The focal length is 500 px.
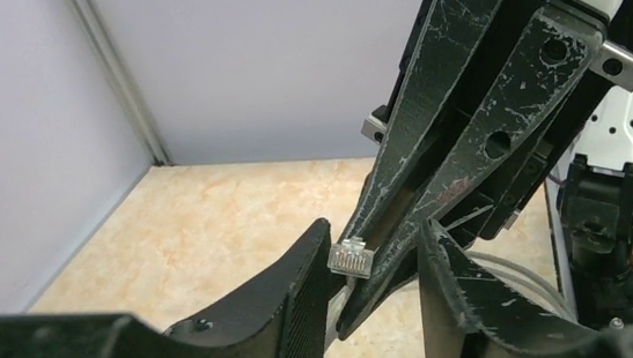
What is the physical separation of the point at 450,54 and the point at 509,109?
26 mm

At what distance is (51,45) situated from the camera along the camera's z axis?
2.730 ft

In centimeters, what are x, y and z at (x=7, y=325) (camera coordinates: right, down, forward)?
(-2.1, 1.0, 3.7)

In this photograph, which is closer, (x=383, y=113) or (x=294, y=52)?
(x=383, y=113)

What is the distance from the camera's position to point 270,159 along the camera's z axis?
97.6 centimetres

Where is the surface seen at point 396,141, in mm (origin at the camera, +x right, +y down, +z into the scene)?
(27, -12, 163)

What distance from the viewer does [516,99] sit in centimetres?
14.9

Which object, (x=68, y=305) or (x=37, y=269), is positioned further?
(x=37, y=269)

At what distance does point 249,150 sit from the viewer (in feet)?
3.232

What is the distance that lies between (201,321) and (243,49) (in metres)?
0.818

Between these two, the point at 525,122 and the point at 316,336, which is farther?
the point at 525,122

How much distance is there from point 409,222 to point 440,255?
51mm

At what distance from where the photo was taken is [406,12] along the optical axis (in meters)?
0.736

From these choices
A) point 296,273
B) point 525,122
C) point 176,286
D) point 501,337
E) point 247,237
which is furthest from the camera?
point 247,237

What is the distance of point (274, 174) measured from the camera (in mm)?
873

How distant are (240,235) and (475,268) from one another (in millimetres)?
680

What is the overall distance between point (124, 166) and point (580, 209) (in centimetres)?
80.4

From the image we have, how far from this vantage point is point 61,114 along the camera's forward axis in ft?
2.785

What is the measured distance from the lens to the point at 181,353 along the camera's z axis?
0.042m

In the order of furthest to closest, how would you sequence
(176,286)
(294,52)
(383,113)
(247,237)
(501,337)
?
(294,52), (247,237), (176,286), (383,113), (501,337)

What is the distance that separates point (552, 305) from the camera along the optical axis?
1.722 ft

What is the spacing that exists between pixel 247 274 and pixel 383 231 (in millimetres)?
552

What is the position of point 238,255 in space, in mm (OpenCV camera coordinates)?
(-107, 109, 729)
